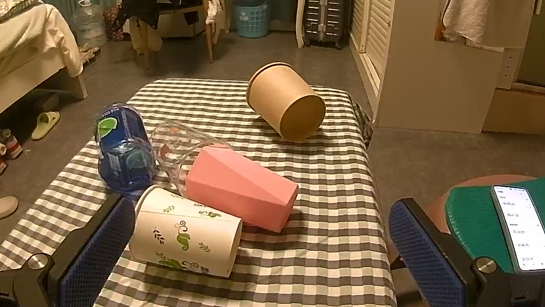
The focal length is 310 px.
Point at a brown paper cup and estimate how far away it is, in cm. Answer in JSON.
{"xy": [289, 103], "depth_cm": 38.4}
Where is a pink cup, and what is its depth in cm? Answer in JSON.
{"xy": [242, 190], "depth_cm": 26.7}
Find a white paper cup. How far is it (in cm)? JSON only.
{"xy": [184, 240], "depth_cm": 21.4}
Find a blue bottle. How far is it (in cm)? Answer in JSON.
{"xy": [120, 148], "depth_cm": 30.3}
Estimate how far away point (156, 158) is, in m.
0.32
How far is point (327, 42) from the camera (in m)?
2.44
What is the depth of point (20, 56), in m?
1.09
